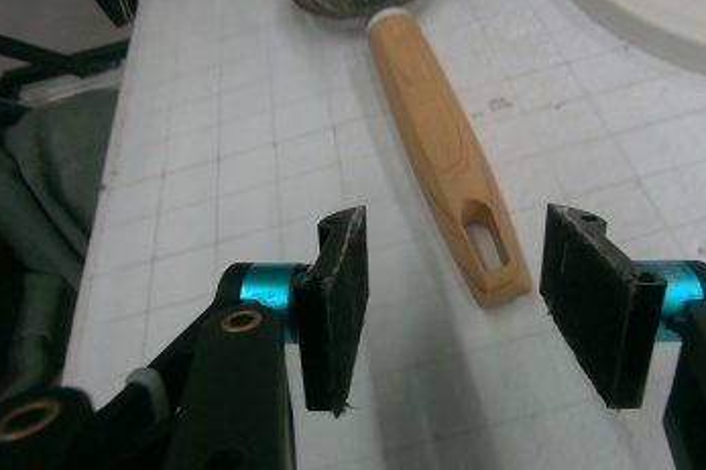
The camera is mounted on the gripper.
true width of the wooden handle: 2.1 cm.
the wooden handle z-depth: 13.6 cm.
